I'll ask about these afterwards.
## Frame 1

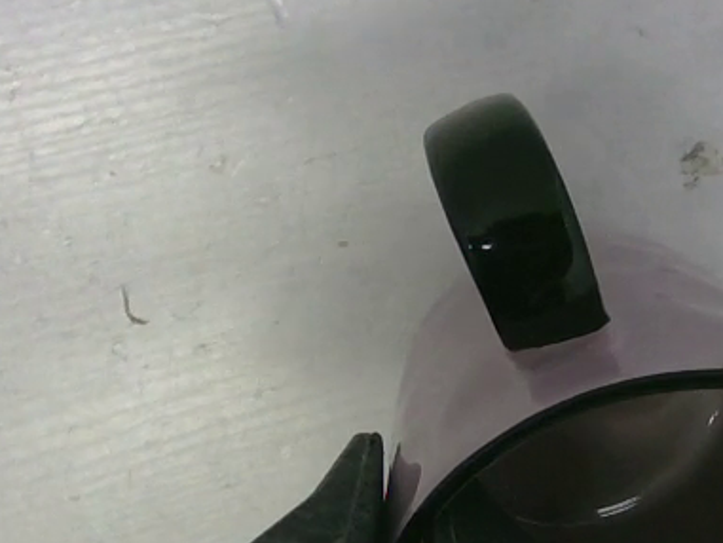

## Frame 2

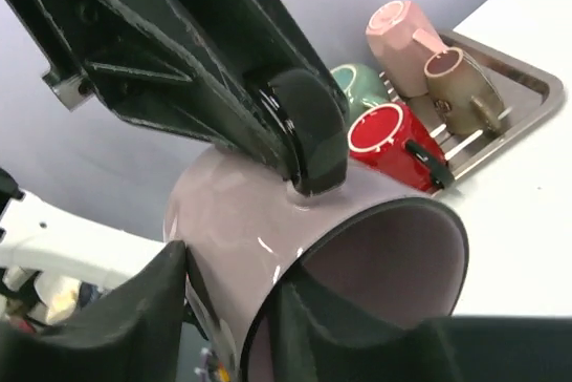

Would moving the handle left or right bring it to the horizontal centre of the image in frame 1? Left.
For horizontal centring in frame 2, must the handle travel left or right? Left.
